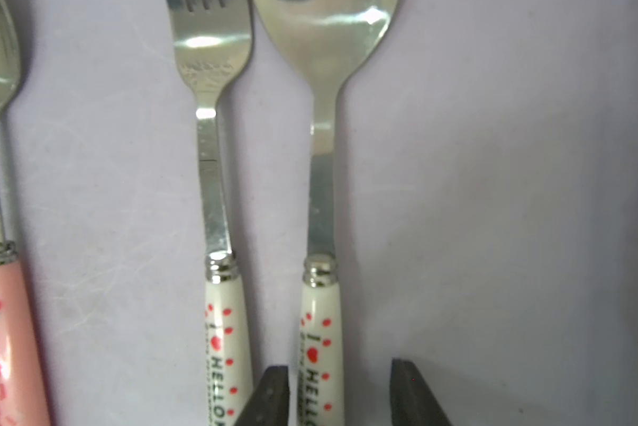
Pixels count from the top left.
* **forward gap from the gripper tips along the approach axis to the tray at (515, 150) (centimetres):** 1.4
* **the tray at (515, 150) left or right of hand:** right
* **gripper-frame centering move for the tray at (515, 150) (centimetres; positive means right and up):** [4.1, 5.7]
